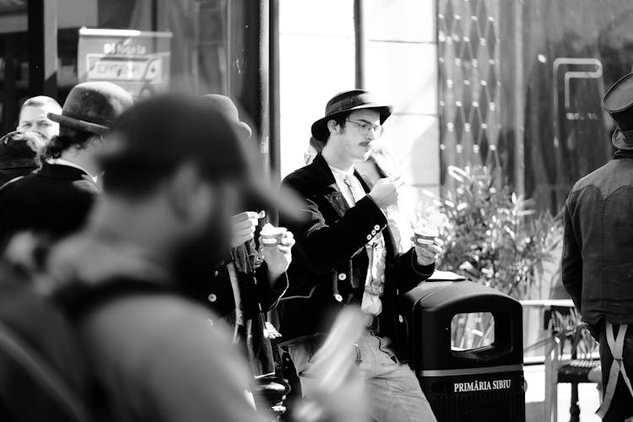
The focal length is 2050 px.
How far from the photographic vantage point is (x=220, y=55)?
16273 millimetres

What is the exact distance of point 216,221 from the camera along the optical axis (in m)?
2.87

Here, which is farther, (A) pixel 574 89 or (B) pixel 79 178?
(A) pixel 574 89

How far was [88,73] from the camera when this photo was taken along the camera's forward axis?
1539 centimetres

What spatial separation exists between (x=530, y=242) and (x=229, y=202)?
1295 cm

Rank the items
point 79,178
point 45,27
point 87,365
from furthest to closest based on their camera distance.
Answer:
point 45,27 → point 79,178 → point 87,365

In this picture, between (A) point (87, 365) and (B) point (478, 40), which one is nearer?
(A) point (87, 365)

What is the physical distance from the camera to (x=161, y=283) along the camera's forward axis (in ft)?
8.97

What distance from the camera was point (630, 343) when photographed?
28.4 feet

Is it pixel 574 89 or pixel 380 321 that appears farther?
pixel 574 89

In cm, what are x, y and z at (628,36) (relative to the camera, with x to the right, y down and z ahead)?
(262, -146, 1720)

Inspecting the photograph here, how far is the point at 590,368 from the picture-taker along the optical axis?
12459 millimetres

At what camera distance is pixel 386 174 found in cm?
948

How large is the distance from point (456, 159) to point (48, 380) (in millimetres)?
13784

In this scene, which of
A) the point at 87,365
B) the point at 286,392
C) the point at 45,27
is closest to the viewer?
the point at 87,365

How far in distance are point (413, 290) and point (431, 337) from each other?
35 cm

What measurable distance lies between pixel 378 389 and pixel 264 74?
4.66 ft

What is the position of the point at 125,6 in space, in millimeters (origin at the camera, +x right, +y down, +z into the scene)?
(-1498, -1604, 16052)

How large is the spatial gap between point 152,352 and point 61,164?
416cm

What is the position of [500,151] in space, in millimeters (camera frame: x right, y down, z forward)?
(1486, -482, 16582)

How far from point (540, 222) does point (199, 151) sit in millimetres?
13591

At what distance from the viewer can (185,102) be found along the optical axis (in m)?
2.86

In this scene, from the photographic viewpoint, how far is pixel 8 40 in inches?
609
